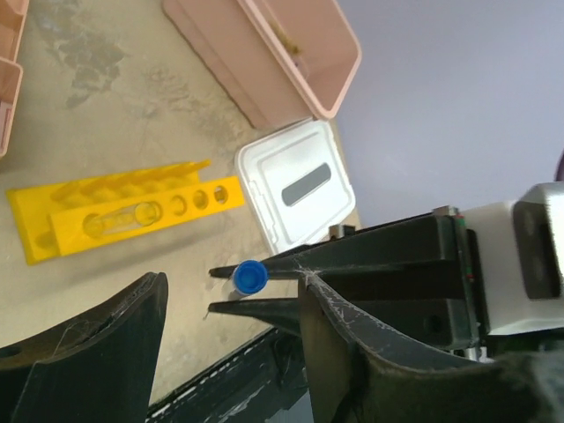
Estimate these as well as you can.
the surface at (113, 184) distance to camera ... 16.8in
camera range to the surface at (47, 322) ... 14.4in
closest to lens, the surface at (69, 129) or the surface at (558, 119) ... the surface at (69, 129)
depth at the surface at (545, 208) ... 5.8in
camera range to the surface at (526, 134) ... 26.0in
